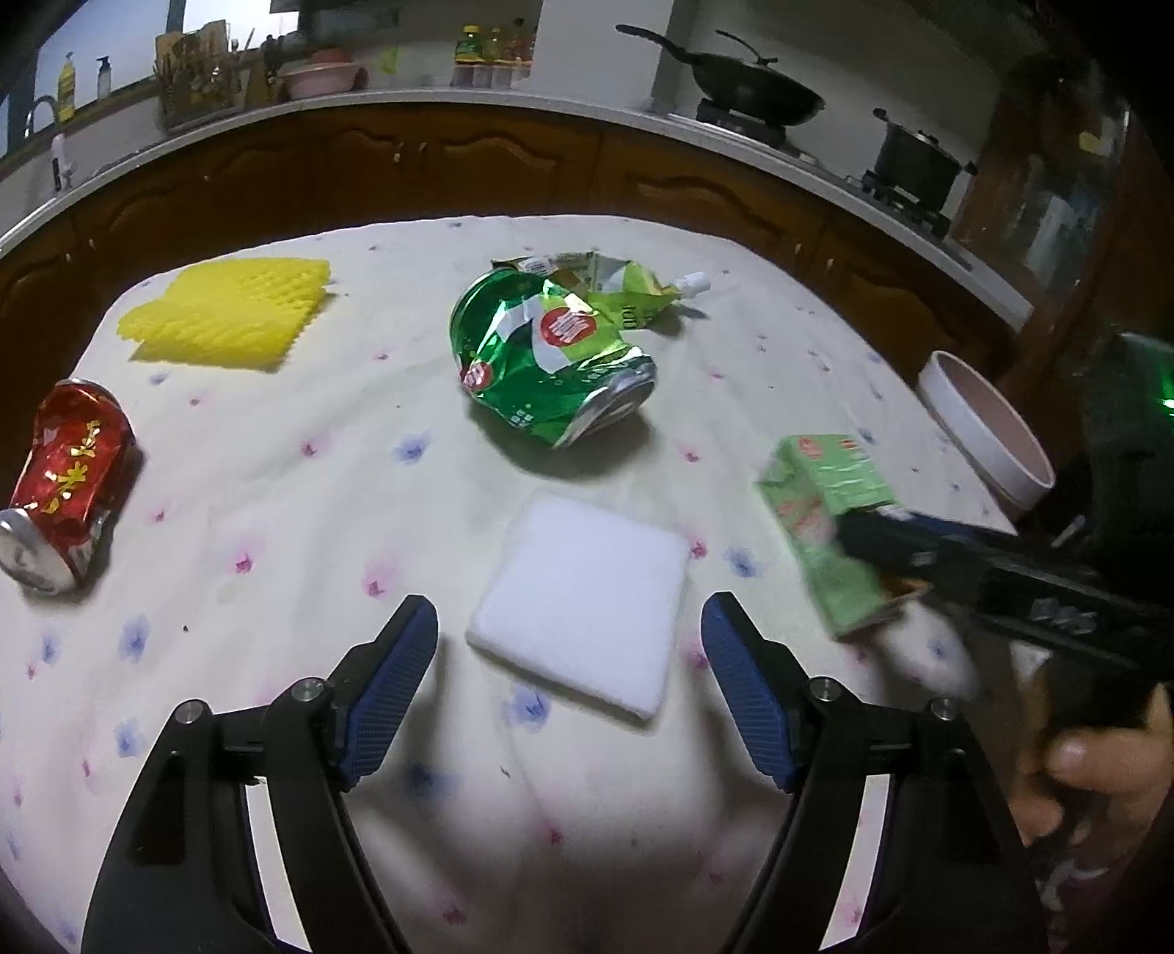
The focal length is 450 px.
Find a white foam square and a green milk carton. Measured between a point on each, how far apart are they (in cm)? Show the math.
White foam square: at (580, 608), depth ≈ 12.3 cm
Green milk carton: at (821, 506), depth ≈ 15.7 cm
Offset across the image ≈ 10.0 cm
Depth offset = 15.7 - 12.3 = 3.4 cm
Distance = sqrt(offset across the image^2 + depth offset^2) = sqrt(10.0^2 + 3.4^2) = 10.6 cm
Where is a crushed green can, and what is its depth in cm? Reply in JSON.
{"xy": [558, 366], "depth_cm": 17.7}
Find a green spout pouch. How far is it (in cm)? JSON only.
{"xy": [632, 285], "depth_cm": 25.3}
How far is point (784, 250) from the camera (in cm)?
69.1
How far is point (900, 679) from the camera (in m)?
0.140
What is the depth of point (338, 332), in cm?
21.8
